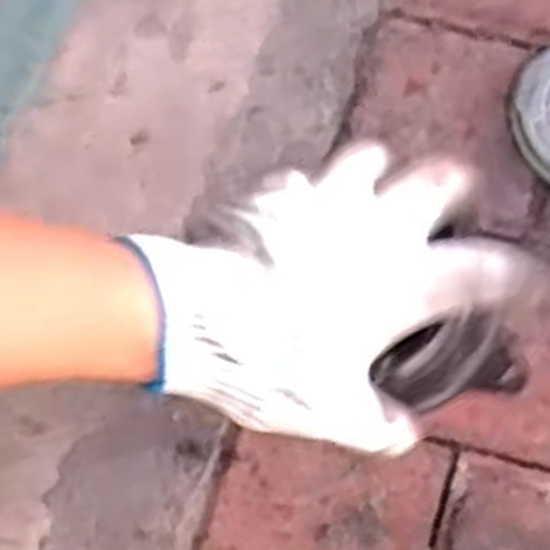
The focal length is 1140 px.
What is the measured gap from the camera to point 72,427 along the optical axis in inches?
22.59

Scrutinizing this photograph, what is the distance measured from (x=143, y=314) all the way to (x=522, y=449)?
237mm

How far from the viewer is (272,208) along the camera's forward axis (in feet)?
1.566

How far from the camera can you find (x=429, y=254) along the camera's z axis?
47.3 cm

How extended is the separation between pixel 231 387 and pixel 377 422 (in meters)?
0.073

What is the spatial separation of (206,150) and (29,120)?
9.9 cm

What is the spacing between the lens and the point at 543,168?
62.1 centimetres

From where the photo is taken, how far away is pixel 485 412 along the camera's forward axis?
1.864 ft

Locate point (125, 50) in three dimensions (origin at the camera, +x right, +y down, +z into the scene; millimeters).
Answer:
(-84, -125, 662)

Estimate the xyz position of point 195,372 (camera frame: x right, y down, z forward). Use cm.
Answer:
(-3.0, 3.7, 43.0)

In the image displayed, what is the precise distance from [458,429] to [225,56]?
0.825 ft

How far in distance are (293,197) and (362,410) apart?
0.094 meters

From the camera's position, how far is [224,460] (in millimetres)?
565

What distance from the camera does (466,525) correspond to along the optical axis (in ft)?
1.792

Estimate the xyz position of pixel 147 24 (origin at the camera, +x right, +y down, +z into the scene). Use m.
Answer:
(-0.072, -0.142, 0.670)

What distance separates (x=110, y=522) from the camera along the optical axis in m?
0.554

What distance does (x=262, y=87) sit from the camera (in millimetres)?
653

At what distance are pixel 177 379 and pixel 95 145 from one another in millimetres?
245
